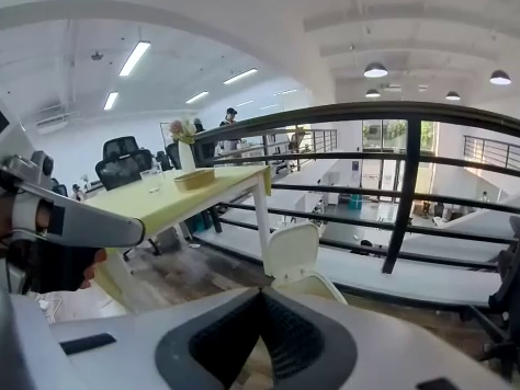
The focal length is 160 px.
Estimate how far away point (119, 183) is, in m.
1.168
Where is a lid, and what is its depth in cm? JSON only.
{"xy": [293, 247], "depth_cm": 54.5}
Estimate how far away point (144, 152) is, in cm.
130.7
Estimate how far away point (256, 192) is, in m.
0.867
